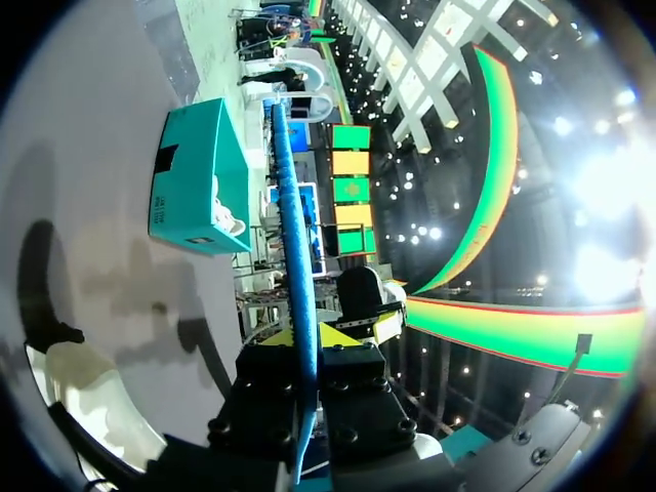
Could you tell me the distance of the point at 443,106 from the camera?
376.0 cm

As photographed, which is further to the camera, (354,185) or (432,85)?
(354,185)

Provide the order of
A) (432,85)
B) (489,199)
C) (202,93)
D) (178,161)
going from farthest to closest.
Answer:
1. (432,85)
2. (489,199)
3. (202,93)
4. (178,161)

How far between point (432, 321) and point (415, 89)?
20.550ft

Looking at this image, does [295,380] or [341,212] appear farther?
[341,212]

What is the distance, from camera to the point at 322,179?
7.40 metres

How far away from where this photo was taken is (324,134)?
23.734ft

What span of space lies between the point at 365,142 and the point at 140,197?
797.7 centimetres

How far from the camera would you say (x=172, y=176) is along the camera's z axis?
1.065 feet

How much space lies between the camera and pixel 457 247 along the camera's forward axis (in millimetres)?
4345

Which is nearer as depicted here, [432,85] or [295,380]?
[295,380]

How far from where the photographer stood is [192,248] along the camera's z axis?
1.631ft

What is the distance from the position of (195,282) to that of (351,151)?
769.4cm

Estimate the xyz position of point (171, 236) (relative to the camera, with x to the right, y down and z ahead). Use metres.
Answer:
(-0.286, -0.017, 0.345)

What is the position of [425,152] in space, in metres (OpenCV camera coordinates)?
(2.799, -2.483, 4.922)

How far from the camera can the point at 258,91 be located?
4442mm

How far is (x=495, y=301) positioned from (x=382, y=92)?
24.650ft

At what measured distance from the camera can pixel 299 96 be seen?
184.39 inches

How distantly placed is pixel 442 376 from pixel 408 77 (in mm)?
8508

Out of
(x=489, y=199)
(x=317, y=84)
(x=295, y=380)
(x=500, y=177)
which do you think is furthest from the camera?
(x=317, y=84)

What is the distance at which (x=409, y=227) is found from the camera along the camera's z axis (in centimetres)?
616.3

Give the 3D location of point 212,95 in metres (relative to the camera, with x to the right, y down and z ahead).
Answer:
(-1.659, -2.293, 2.433)

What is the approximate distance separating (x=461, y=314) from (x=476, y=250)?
1.42m
